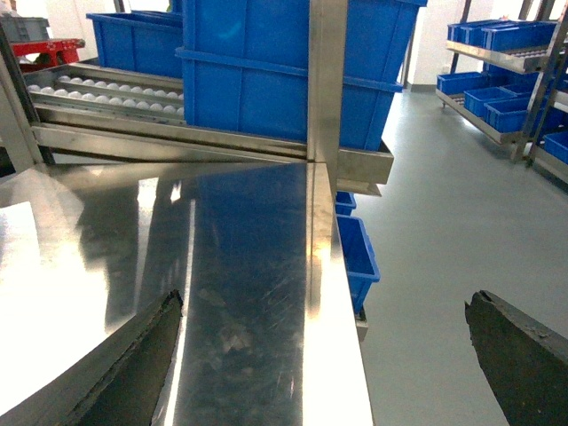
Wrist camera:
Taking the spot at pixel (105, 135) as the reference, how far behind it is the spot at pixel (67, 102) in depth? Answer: About 15.7 centimeters
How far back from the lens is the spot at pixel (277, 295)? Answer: About 39.6 centimeters
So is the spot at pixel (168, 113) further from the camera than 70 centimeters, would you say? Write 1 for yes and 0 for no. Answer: 1
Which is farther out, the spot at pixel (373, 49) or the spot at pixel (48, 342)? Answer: The spot at pixel (373, 49)
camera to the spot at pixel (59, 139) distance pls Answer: About 73.4 centimeters
